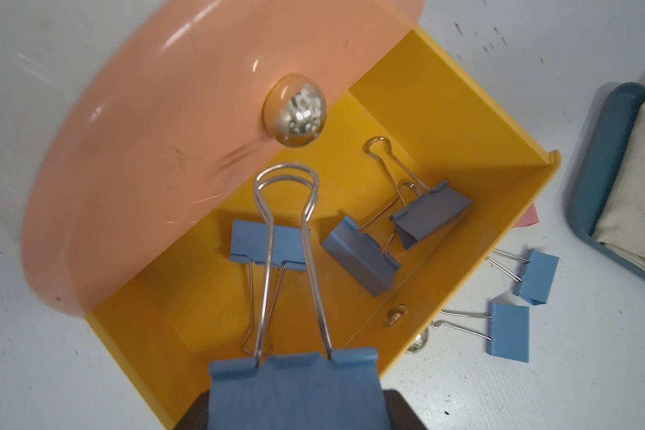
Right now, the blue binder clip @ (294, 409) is 0.006 m from the gripper tips.
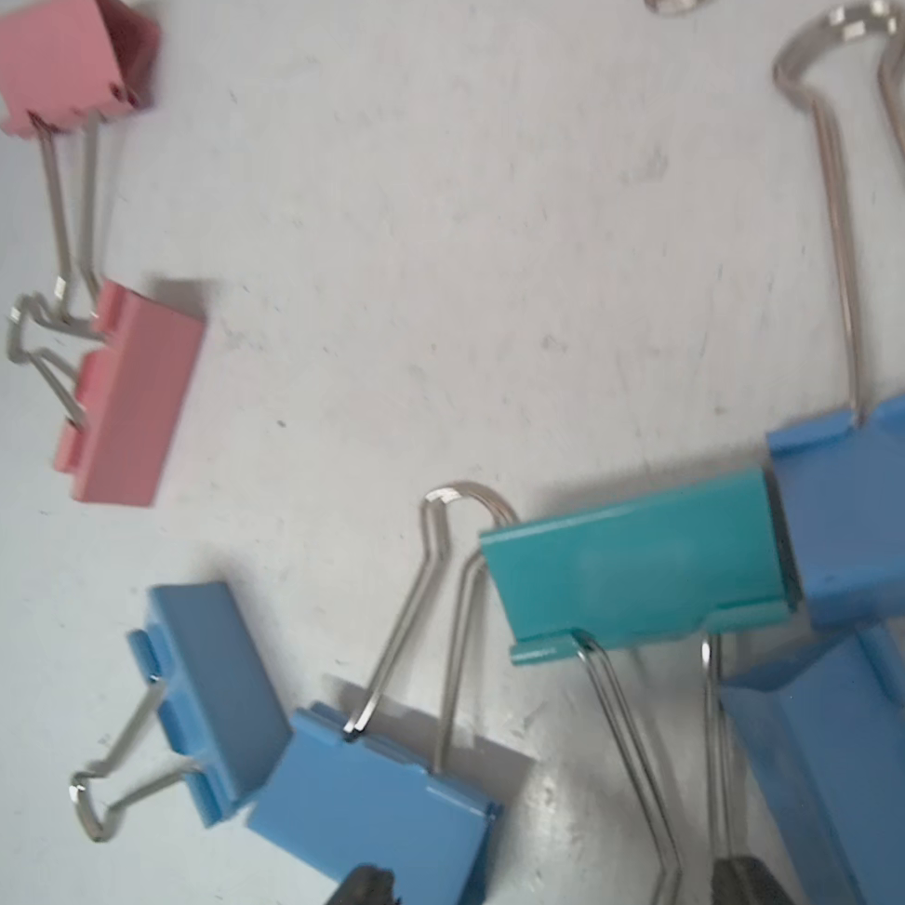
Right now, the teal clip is 0.050 m from the gripper tips.
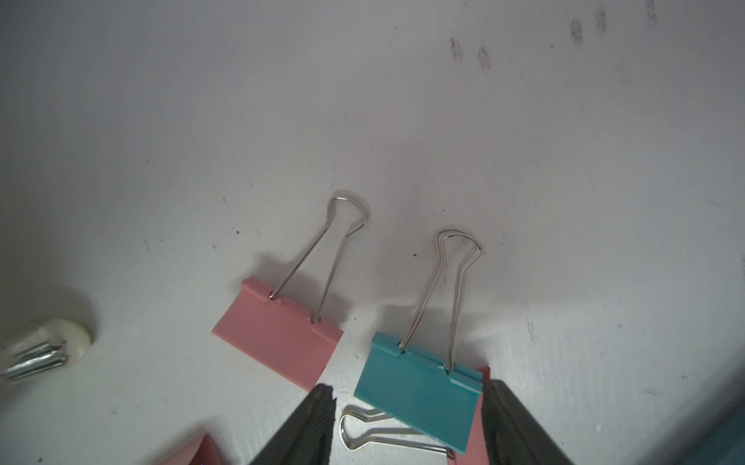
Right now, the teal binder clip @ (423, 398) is 0.022 m from the gripper tips.
